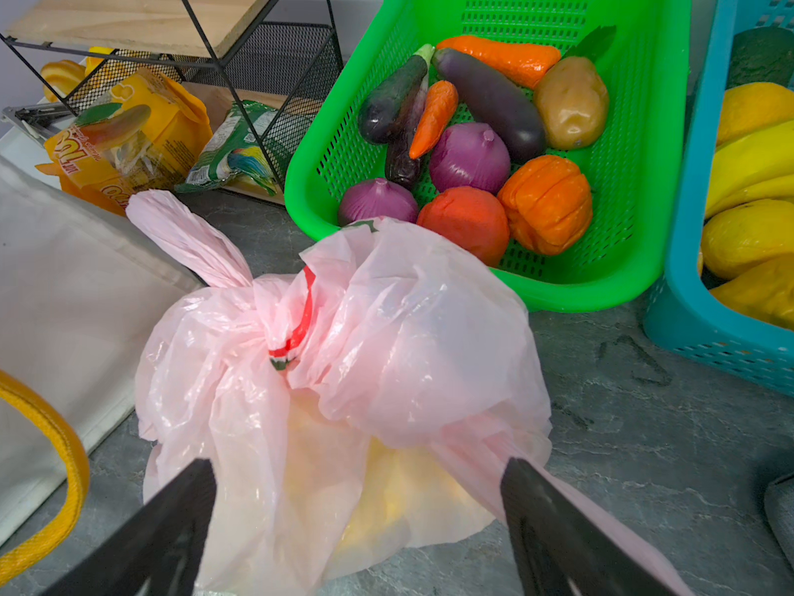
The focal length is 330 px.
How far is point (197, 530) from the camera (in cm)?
8.6
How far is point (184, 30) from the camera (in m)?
0.259
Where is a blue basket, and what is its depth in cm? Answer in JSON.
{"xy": [677, 296], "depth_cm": 17.3}
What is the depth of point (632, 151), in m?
0.250
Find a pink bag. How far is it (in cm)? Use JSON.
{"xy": [383, 346], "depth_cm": 12.6}
